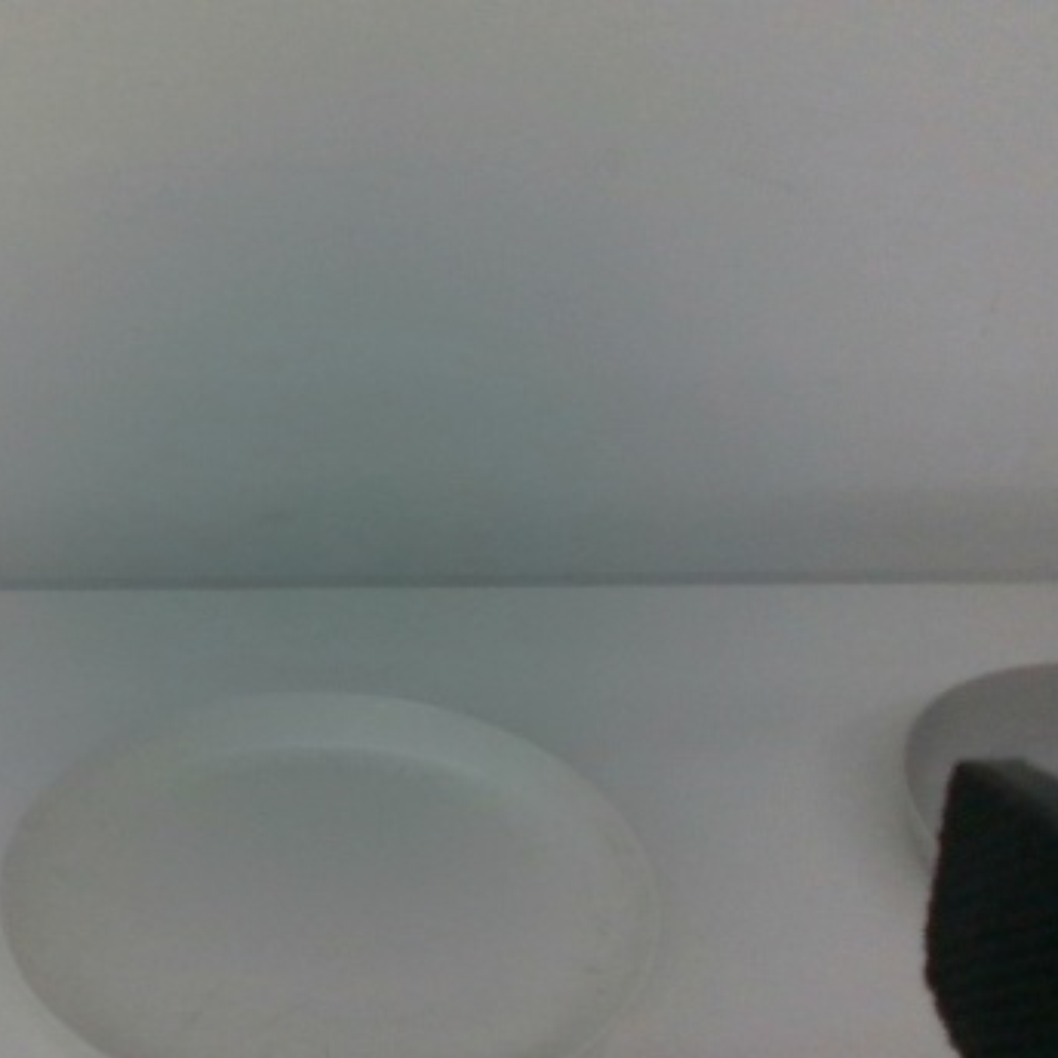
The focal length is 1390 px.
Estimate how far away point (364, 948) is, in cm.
38.8
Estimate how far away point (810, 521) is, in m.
0.671
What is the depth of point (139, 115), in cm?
55.9
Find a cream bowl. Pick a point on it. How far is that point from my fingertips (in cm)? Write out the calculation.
Where the fingertips would meet: pixel (384, 895), depth ≈ 11.9 cm
Cream bowl: pixel (327, 896), depth ≈ 40.8 cm
Forward = object depth - fingertip depth = 40.8 - 11.9 = 28.9 cm
Right of the fingertips ≈ -0.8 cm
Down from the fingertips ≈ 7.0 cm
Total distance = √(forward² + right² + down²) = √(28.9² + (-0.8)² + 7.0²) = 29.7 cm
